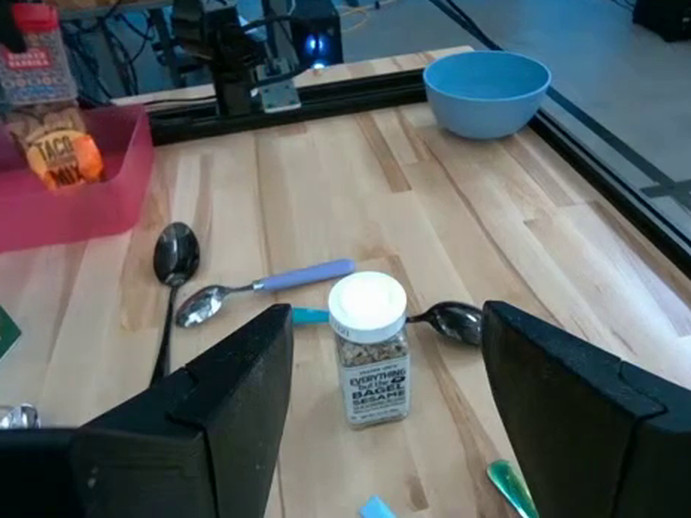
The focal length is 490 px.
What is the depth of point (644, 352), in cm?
36.1
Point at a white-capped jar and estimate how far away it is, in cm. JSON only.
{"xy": [370, 347], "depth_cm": 27.5}
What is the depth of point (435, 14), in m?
3.541
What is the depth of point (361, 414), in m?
0.317
